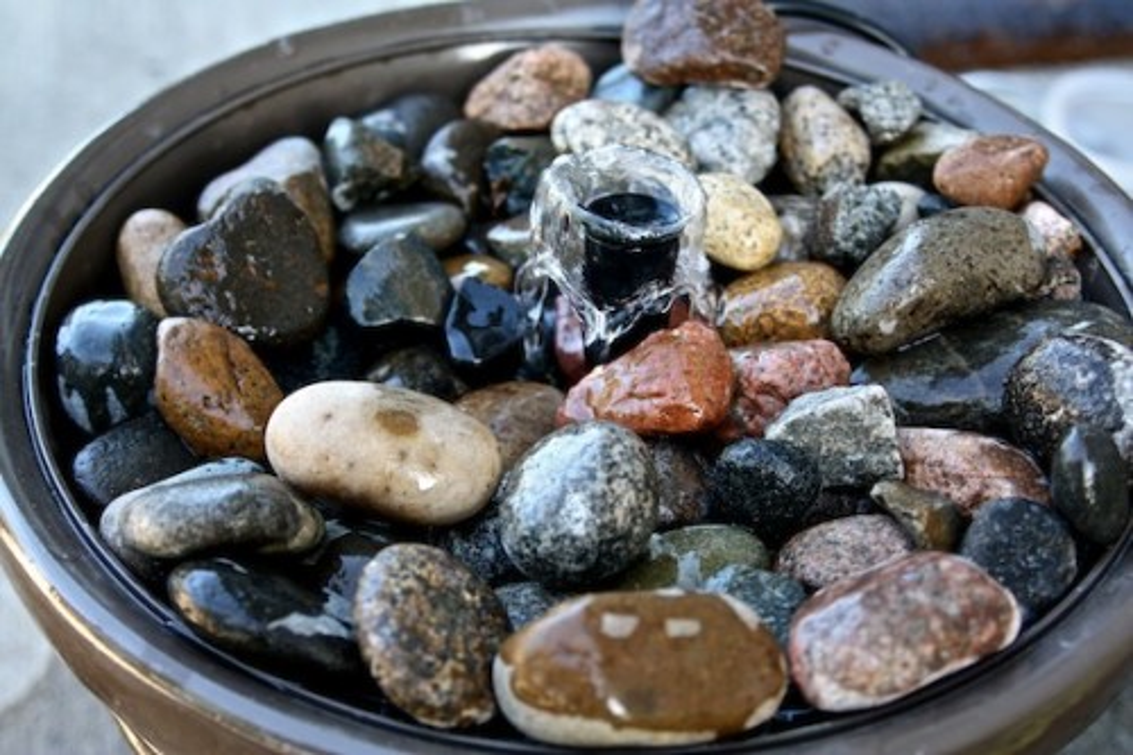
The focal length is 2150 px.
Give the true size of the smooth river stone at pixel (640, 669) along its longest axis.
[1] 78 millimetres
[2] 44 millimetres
[1] 78 millimetres
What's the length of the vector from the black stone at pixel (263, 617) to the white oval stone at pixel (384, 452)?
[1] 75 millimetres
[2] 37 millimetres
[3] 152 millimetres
[1] 75 millimetres
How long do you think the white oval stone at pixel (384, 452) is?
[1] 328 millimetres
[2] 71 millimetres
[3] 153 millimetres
[2] 71 millimetres
